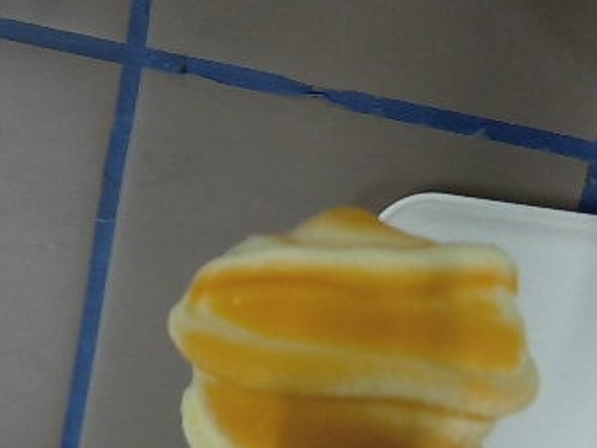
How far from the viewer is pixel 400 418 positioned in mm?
129

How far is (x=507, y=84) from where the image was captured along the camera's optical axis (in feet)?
1.35

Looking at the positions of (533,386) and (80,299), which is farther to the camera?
(80,299)

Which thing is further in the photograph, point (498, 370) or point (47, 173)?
point (47, 173)

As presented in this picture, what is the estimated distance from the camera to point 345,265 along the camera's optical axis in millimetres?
133

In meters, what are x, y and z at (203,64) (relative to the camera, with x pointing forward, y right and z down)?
(0.410, -0.047, -0.079)

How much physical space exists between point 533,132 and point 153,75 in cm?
19.2

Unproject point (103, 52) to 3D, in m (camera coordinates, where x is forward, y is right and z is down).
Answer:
(0.410, -0.097, -0.085)

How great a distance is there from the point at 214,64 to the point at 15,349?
0.18m

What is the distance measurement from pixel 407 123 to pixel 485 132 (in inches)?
1.55

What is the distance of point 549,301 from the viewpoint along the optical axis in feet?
1.40

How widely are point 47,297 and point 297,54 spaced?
0.18 meters

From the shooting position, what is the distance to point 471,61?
409 mm

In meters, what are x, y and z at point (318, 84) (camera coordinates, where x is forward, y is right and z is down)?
(0.412, 0.010, -0.069)

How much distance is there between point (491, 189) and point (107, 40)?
0.21 m

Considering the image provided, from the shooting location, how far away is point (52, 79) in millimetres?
412

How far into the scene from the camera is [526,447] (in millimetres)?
442

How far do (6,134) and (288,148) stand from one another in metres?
0.14

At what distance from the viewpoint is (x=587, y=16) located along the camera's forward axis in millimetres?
405

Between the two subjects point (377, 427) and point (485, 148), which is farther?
point (485, 148)

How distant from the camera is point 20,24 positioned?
40.7 cm
